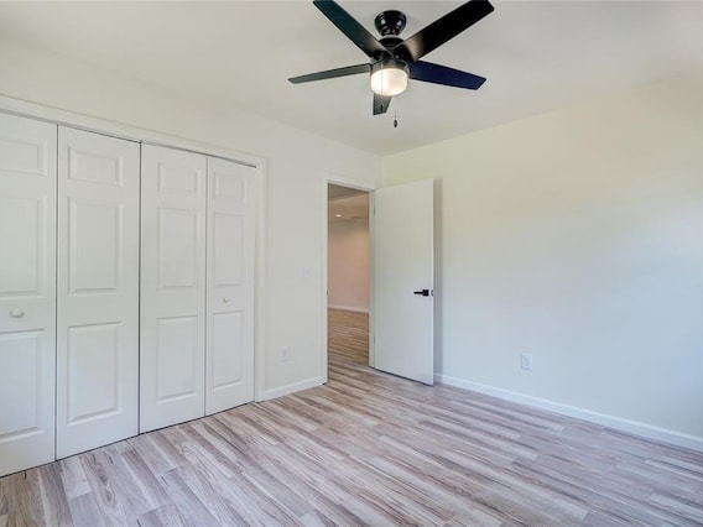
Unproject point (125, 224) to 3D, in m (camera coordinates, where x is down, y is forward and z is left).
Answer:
(-0.26, 2.32, 1.51)

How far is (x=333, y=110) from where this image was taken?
2.90m

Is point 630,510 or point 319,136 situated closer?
point 630,510

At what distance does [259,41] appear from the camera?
199 centimetres

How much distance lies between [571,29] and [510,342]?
234 centimetres

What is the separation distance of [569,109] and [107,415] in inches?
159

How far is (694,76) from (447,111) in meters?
1.55

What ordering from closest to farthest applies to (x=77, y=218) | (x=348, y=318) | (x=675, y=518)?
(x=675, y=518) → (x=77, y=218) → (x=348, y=318)

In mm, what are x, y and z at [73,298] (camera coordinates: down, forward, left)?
(218, 2123, 1718)

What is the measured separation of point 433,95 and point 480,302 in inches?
74.1

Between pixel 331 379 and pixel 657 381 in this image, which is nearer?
pixel 657 381

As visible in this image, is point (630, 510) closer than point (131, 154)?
Yes

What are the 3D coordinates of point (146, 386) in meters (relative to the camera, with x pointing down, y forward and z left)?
(0.86, 2.43, 1.43)

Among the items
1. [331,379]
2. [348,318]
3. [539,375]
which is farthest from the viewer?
[348,318]

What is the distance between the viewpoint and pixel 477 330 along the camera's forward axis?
3457 mm

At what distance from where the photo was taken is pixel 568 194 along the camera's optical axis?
9.67ft

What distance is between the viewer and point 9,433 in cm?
191

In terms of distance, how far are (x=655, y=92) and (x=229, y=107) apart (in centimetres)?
310

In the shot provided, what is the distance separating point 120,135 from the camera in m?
2.30

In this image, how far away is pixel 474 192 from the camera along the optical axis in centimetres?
349

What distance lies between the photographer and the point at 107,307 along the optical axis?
2258 millimetres

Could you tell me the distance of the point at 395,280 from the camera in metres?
3.90

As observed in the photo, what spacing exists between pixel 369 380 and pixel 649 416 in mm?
2203
